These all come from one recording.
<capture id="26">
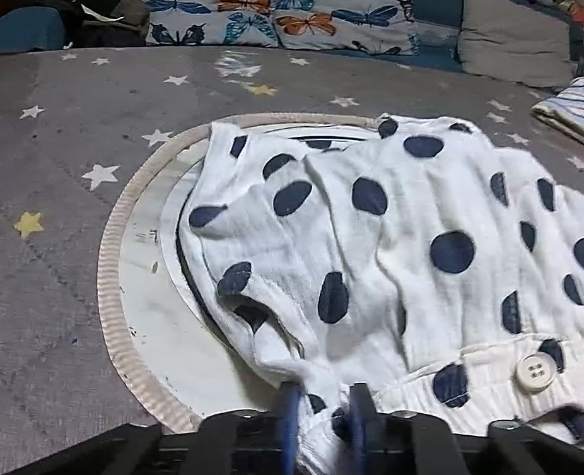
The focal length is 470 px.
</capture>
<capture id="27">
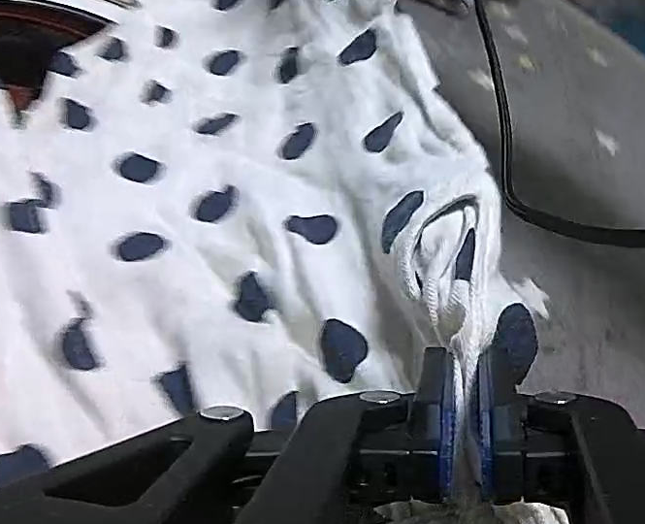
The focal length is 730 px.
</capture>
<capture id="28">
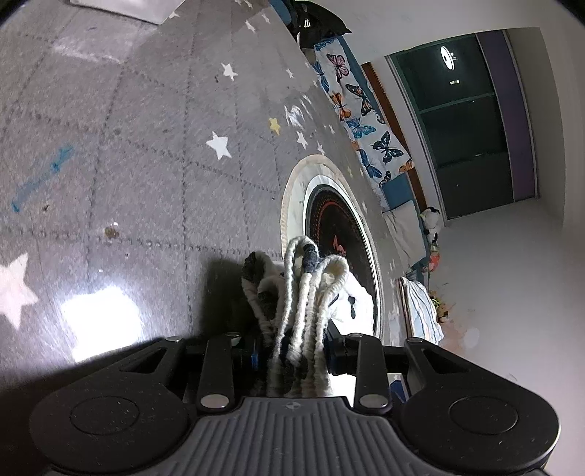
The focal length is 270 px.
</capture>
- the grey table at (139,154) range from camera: 11.7cm
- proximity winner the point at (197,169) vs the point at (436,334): The point at (197,169)
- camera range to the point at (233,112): 19.8cm
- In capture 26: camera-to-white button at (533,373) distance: 17.3cm
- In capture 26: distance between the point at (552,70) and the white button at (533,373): 213.9cm
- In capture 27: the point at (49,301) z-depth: 22.5cm
